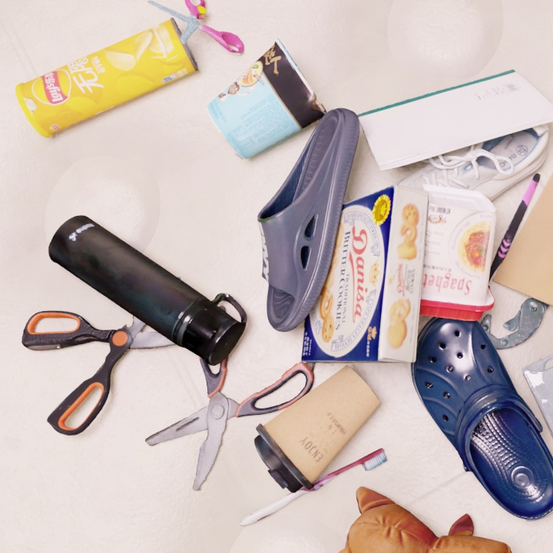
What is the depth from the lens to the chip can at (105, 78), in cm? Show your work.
Edges: (24, 115), (185, 45)
True span across the line of sight ≈ 22.0 cm
Span in the image = √((185 - 24)² + (115 - 45)²) = 176 px
Focal length ≈ 700 px
Distance from the camera = focal length × true span / span in the image = 700 × 22.0 / 176 = 87.5 cm
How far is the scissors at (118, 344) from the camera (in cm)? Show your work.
Edges: (22, 344), (173, 344)
True span across the line of sight ≈ 18.2 cm
Span in the image = 173 - 22 = 151 px
Distance from the camera = focal length × true span / span in the image = 700 × 18.2 / 151 = 84.4 cm
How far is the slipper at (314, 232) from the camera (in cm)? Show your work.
Edges: (328, 111), (277, 331)
True span across the line of sight ≈ 25.9 cm
Span in the image = √((328 - 277)² + (331 - 111)²) = 226 px
Distance from the camera = focal length × true span / span in the image = 700 × 25.9 / 226 = 80.2 cm
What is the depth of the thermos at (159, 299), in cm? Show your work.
Edges: (54, 233), (238, 341)
True span across the line of sight ≈ 25.4 cm
Span in the image = √((238 - 54)² + (341 - 233)²) = 213 px
Distance from the camera = focal length × true span / span in the image = 700 × 25.4 / 213 = 83.5 cm
